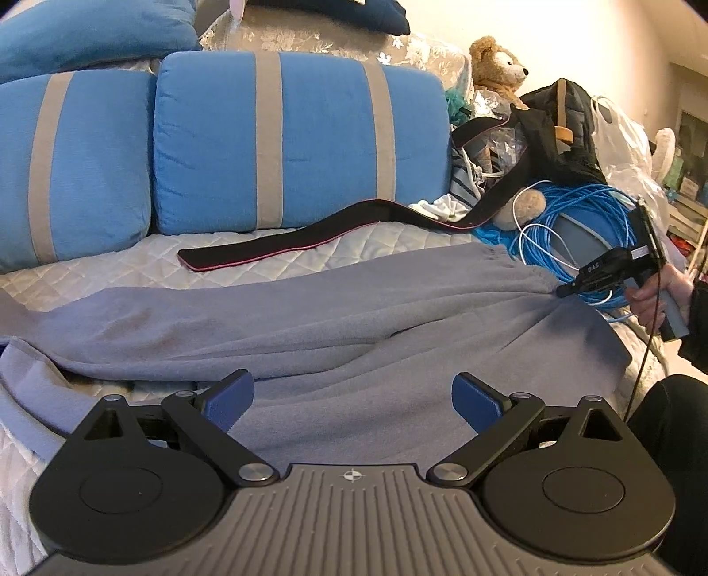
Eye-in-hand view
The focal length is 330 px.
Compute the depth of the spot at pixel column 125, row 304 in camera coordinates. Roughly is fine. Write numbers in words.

thirty centimetres

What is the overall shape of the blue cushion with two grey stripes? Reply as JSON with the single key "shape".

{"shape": "rectangular"}

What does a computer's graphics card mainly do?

It produces the images that are shown on the screen.

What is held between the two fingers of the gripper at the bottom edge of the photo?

Nothing is held there; the two fingers are open with an empty gap between them.

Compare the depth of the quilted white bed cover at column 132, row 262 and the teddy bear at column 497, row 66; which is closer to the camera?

the quilted white bed cover

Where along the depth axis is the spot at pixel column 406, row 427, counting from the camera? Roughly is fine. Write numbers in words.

twenty-two centimetres

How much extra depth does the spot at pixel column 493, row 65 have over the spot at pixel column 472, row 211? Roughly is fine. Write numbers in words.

thirteen centimetres

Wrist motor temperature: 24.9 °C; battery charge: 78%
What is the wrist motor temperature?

24.9 °C

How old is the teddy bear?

Can't tell from the photo.

